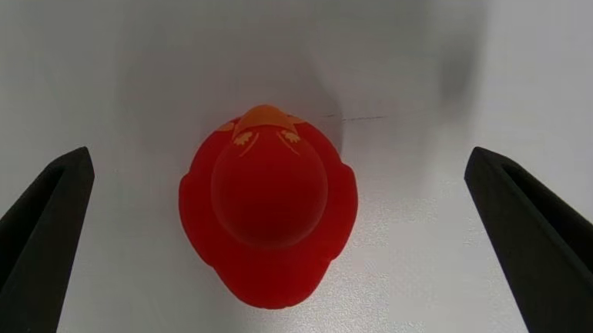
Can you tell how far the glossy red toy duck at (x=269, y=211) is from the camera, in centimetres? 10.8 centimetres.
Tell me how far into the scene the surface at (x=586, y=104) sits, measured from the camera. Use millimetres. 153 millimetres.
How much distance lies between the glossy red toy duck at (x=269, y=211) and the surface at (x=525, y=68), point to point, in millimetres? 90 millimetres.
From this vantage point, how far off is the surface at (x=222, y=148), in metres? 0.122 metres.
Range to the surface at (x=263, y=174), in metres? 0.107 metres.
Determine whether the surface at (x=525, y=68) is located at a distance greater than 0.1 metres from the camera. Yes.
